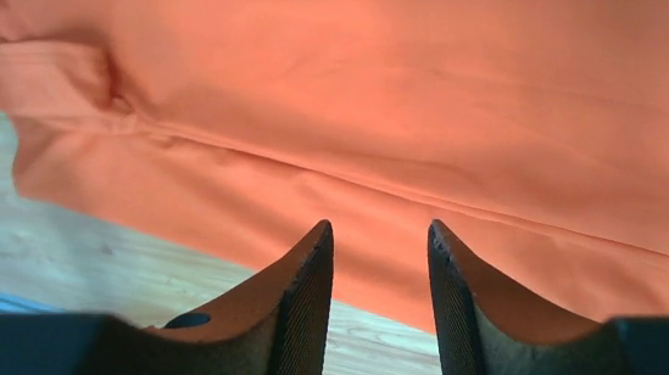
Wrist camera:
### Which side would I find the orange cloth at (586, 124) on relative to my fingers, left or right? Tell me briefly.
My answer: right.

### I need the approach-axis distance from the fingertips to the orange cloth. Measure in millimetres. Tell me briefly.
Still 66 mm.

